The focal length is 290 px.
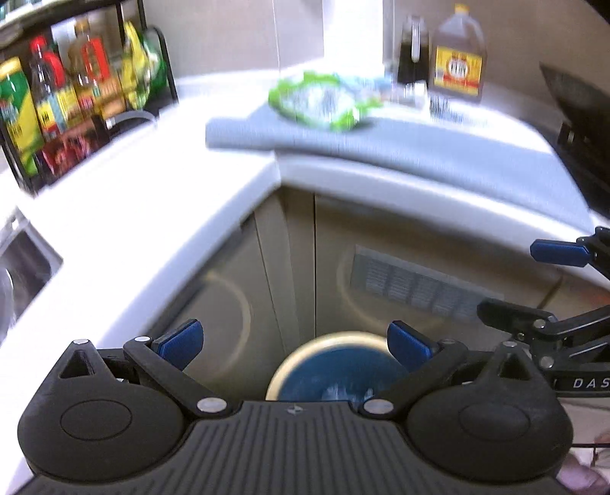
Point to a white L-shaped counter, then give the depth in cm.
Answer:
(160, 190), 29.2 cm

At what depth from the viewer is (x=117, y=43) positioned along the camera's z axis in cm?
48.8

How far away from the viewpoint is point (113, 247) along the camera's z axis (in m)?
0.230

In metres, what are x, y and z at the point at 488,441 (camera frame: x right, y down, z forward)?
(0.040, 0.039, 0.040)

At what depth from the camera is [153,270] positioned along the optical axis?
207mm

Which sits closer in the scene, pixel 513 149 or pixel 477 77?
pixel 513 149

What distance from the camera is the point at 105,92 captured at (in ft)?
1.348

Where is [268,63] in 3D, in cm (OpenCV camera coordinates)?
(-5.8, -37.4, 46.3)

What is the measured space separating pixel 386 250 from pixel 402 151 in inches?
5.78

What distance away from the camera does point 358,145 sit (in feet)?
0.906

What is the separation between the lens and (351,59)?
0.576 meters

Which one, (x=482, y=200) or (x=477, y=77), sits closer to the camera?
(x=482, y=200)

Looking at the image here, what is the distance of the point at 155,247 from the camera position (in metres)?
0.225

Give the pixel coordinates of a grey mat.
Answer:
(419, 149)

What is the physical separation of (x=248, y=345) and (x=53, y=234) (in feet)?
1.094

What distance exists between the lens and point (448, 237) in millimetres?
307

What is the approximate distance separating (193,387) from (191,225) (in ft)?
0.641

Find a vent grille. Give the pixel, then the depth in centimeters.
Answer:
[419,289], 38.8 centimeters

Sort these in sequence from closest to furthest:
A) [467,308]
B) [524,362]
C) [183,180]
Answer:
1. [524,362]
2. [183,180]
3. [467,308]

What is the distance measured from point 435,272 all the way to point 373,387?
1.211 feet

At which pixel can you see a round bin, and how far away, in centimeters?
(328, 345), 50.8 centimeters
